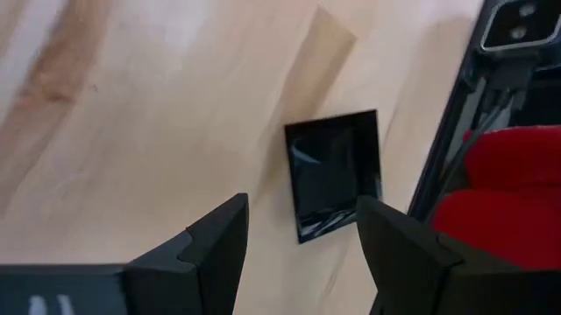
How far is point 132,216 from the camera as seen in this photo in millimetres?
129

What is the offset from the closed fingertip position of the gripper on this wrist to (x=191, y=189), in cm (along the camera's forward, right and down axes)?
(3.2, -5.5, -0.4)

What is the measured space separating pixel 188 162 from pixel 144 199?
0.026 m

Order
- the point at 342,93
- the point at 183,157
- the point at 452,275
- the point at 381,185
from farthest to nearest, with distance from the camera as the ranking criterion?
1. the point at 381,185
2. the point at 342,93
3. the point at 183,157
4. the point at 452,275

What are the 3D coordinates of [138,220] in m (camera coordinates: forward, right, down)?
(0.130, -0.066, 0.028)

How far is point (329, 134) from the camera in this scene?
0.180 metres

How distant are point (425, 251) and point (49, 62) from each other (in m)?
0.142

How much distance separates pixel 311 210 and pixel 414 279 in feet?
0.364

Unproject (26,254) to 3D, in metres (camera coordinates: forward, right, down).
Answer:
(0.111, -0.101, 0.037)

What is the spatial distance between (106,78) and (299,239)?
0.134 metres

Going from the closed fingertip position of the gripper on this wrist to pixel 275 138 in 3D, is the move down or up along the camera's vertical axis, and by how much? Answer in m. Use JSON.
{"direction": "up", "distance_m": 0.031}

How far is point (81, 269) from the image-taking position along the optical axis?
3.4 cm

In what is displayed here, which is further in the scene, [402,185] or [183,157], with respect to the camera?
[402,185]

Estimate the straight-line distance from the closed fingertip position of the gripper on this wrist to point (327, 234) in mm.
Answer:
90

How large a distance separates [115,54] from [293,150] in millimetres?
99

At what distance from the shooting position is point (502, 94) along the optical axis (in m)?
0.208

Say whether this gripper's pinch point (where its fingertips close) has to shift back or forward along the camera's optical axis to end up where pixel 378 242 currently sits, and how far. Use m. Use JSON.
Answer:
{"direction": "back", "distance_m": 0.022}

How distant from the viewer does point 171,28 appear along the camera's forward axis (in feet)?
0.420

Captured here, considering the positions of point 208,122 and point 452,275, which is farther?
point 208,122

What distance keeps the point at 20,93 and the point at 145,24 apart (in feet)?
0.177

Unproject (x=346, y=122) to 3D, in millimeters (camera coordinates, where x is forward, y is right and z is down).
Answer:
(186, 42, -24)

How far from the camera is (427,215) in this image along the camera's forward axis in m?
0.234

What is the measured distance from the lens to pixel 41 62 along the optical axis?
0.107m

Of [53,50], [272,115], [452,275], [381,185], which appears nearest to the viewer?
[452,275]

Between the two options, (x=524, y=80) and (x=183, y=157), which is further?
(x=524, y=80)

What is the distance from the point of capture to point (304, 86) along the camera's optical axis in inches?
6.61

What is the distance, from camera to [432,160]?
234 mm
